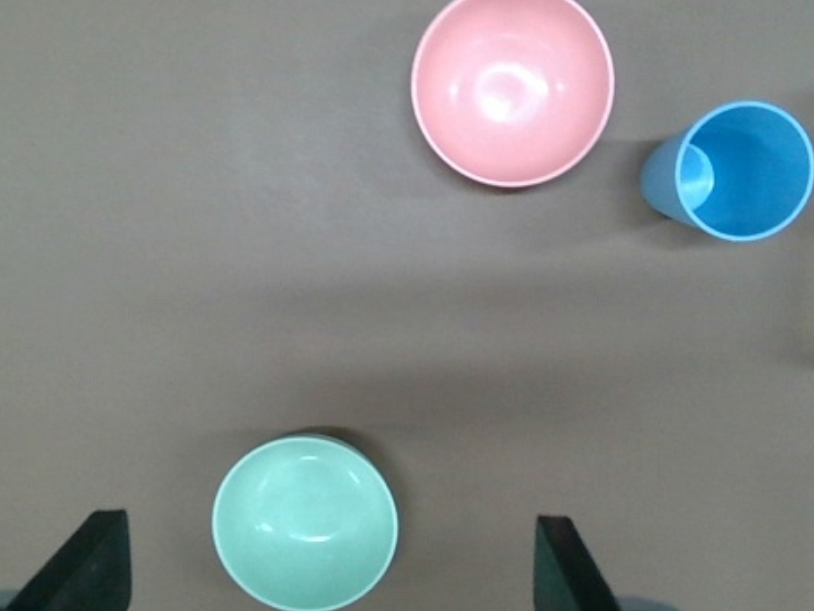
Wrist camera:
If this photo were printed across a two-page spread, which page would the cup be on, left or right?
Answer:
right
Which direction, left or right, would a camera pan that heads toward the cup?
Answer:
right
